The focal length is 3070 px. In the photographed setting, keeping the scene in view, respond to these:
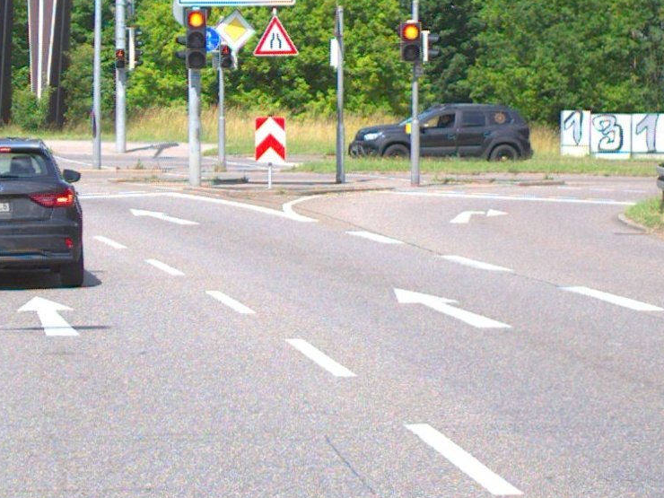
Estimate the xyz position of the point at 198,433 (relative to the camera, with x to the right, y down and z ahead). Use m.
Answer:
(-0.67, 0.92, 15.41)

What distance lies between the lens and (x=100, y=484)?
523 inches

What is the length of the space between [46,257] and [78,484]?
48.7 feet

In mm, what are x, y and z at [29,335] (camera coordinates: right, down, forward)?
(-2209, 627, 22391)

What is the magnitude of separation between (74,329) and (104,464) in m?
8.60

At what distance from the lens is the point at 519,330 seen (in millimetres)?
22427

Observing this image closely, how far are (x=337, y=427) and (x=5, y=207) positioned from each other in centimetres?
1285

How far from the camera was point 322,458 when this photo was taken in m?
14.3

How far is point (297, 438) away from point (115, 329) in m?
7.56

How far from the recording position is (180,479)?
1338 centimetres

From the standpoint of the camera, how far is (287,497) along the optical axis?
42.2ft

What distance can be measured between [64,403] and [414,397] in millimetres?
1960

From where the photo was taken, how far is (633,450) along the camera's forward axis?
14.7 meters

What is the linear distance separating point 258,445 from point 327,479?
1486mm

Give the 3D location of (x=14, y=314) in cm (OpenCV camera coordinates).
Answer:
(-254, 52, 2458)

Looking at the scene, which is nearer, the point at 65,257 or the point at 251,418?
the point at 251,418

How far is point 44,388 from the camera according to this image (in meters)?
17.9

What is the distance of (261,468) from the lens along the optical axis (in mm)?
13809

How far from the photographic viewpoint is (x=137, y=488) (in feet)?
42.8
